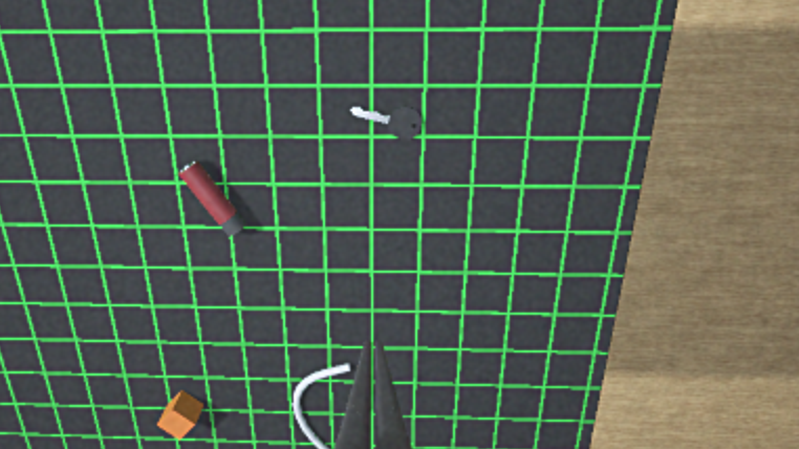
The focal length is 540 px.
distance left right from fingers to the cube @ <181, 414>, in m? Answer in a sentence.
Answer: Measured sideways from the fingers, the position of the cube @ <181, 414> is 0.177 metres left.
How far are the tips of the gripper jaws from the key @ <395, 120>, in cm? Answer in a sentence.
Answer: The gap between the jaw tips and the key @ <395, 120> is about 28.1 centimetres.
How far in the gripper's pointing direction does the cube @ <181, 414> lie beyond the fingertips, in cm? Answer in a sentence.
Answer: Only counting the approach direction, the cube @ <181, 414> is forward of the fingertip plane by 27.5 centimetres.
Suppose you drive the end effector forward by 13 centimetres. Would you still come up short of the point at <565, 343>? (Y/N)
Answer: Y
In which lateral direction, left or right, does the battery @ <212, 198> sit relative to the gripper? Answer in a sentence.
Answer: For alignment with the battery @ <212, 198>, the direction of travel is left.
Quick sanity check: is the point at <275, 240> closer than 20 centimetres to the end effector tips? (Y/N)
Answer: N
